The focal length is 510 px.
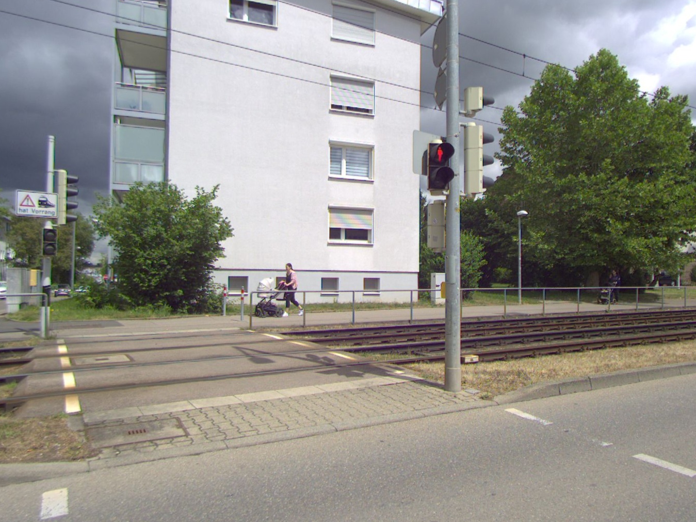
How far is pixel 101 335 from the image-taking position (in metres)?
10.4

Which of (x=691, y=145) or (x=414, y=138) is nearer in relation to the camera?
(x=414, y=138)

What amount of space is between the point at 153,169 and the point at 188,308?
5.91 metres

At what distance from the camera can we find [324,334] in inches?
430

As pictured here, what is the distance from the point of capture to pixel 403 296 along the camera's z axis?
21904 mm

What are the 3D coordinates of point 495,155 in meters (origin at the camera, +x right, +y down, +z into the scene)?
(8.75, -6.02, 30.02)

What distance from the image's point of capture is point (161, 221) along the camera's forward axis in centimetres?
1652

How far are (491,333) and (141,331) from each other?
25.6 ft

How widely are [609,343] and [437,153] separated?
269 inches

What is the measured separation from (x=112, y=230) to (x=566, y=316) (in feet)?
48.8

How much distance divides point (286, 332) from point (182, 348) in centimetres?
277

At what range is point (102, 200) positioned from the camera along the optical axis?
54.7 feet

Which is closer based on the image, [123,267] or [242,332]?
[242,332]

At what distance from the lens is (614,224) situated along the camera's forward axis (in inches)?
931

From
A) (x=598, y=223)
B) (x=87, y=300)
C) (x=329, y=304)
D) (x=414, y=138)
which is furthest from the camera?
(x=598, y=223)

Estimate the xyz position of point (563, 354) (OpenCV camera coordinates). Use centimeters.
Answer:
(373, 155, 878)

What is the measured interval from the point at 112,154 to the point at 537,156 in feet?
79.7

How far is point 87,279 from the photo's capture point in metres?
15.8

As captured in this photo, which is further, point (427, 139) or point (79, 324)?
point (79, 324)

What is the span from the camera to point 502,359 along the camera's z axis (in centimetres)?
828

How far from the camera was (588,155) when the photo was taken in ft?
94.3

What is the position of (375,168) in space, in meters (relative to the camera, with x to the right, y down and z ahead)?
(1.18, -3.77, 21.57)

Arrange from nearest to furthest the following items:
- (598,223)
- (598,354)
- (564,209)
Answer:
1. (598,354)
2. (598,223)
3. (564,209)
